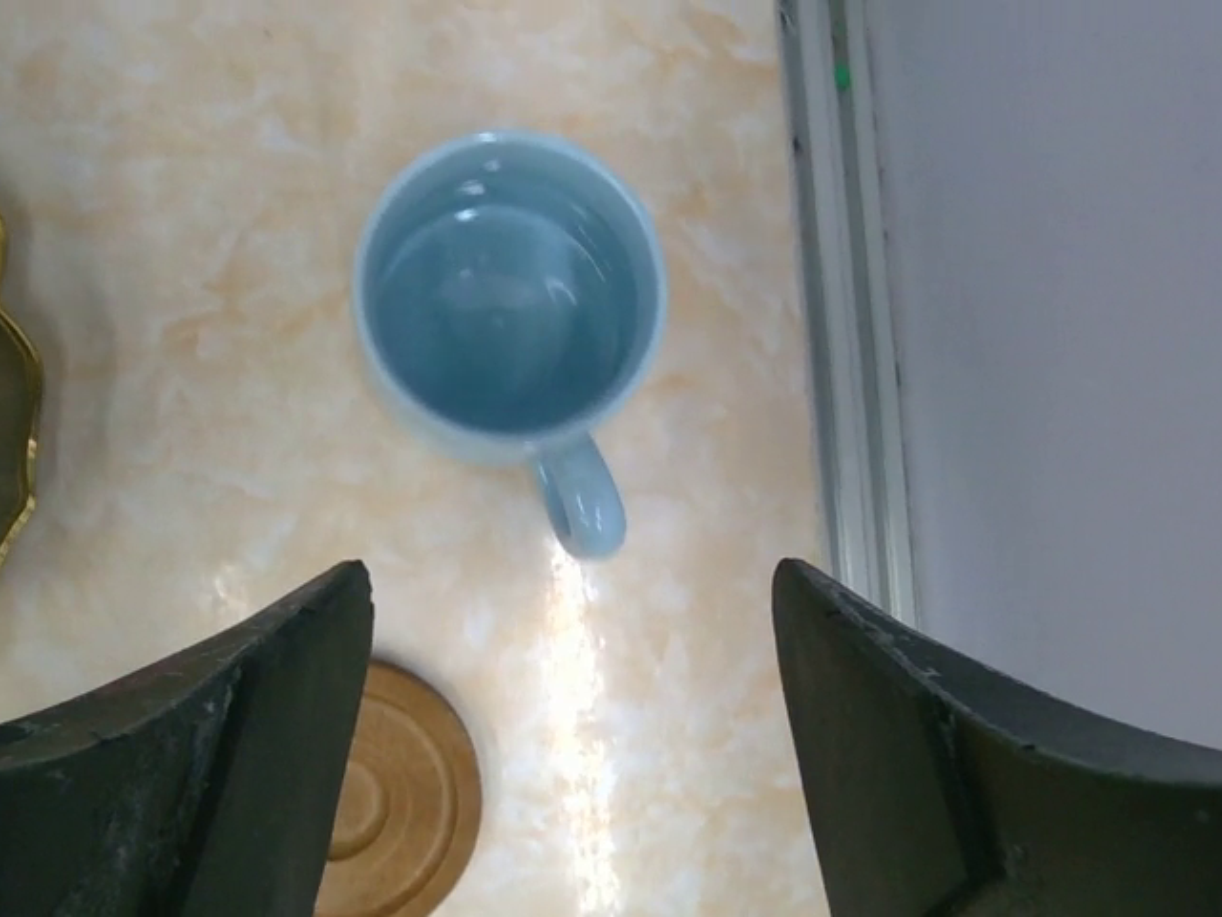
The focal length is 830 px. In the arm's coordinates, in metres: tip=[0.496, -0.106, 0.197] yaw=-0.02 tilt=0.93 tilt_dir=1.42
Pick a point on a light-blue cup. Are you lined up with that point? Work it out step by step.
Light-blue cup: pixel (506, 272)
Going straight down, the gripper lands at: (501, 539)
Gap right in the image: about 0.000 m
Gap up in the image: about 0.102 m
Image right, in the arm's axes = (cos(yaw), sin(yaw)) = (cos(-0.02), sin(-0.02)) = (1.000, -0.020)
Image up, in the arm's axes = (-sin(yaw), cos(yaw)) = (0.020, 1.000)
Move = gap right * image right + gap up * image up = 0.000 * (1.000, -0.020) + 0.102 * (0.020, 1.000) = (0.002, 0.102) m
Target = tip + move = (0.496, -0.106) + (0.002, 0.102) = (0.498, -0.004) m
Distance to move = sqrt(0.002^2 + 0.102^2) = 0.102 m
Lined up (within 0.02 m)? 0.102 >= 0.02, so no
